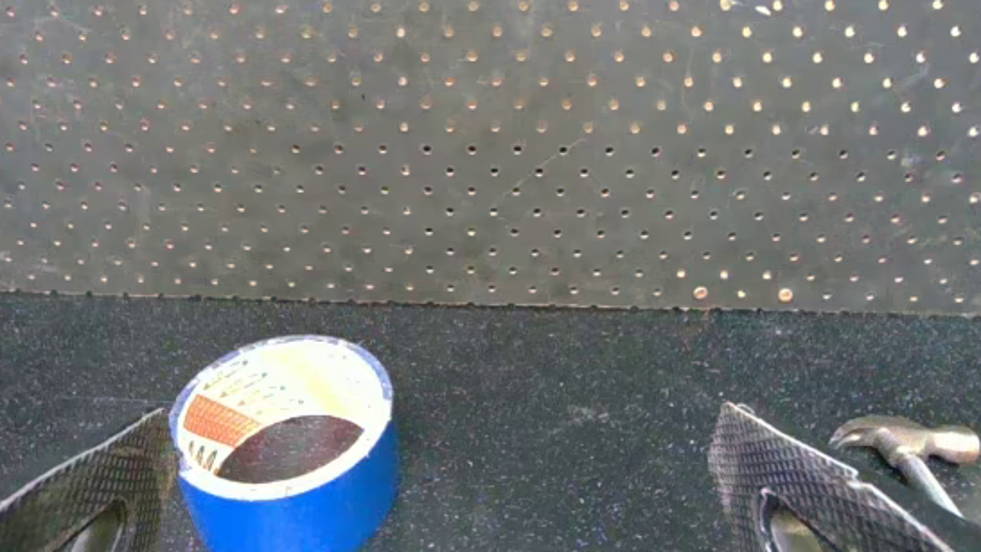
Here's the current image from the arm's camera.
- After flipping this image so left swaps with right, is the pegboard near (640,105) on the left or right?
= left
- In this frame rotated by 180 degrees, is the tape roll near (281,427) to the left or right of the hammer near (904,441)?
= right
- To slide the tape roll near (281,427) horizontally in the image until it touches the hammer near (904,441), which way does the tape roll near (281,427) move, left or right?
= right
